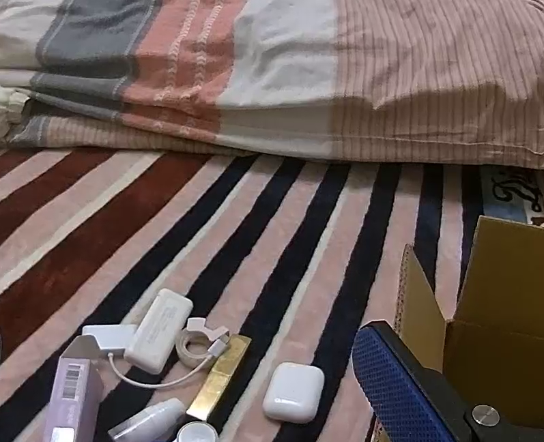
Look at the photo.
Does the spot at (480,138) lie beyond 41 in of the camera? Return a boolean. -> False
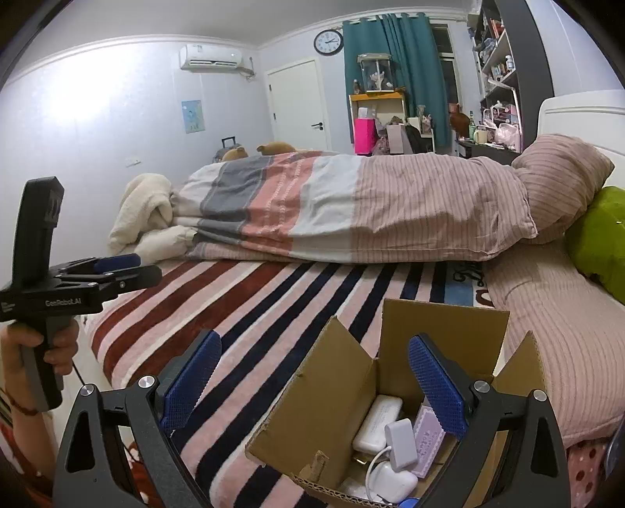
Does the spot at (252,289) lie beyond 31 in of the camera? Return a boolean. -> False
